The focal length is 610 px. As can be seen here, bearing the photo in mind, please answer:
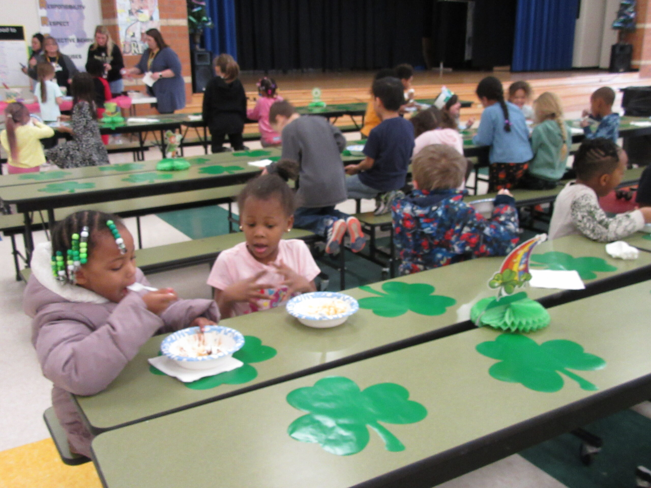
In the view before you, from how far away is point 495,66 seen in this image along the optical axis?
16984 millimetres

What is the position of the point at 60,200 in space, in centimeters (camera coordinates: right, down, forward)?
(-135, -22, 310)

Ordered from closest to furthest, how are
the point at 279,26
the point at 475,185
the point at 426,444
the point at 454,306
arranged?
the point at 426,444 → the point at 454,306 → the point at 475,185 → the point at 279,26

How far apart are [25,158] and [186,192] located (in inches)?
52.6

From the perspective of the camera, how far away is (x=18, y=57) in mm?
8180

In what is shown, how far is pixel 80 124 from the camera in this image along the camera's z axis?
4.71 meters

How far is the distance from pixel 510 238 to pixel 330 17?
14.2 m

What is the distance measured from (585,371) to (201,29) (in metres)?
9.62

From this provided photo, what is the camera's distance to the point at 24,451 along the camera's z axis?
2180 mm

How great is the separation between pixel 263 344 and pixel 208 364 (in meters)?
0.19

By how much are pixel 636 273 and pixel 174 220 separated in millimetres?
3895

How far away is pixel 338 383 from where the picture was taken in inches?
52.3

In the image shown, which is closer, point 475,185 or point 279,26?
point 475,185

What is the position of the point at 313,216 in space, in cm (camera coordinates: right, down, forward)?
(-7, -16, 347)

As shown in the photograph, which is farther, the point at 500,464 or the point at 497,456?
the point at 500,464

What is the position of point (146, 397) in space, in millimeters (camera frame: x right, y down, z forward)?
(-381, 329, 1302)

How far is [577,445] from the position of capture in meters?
2.17

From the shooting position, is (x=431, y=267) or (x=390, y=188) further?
(x=390, y=188)

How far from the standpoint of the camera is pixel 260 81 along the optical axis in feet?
19.0

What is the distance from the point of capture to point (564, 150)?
4383mm

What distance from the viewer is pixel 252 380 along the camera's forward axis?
53.8 inches

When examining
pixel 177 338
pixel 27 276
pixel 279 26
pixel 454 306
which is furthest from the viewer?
pixel 279 26

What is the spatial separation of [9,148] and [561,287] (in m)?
4.18
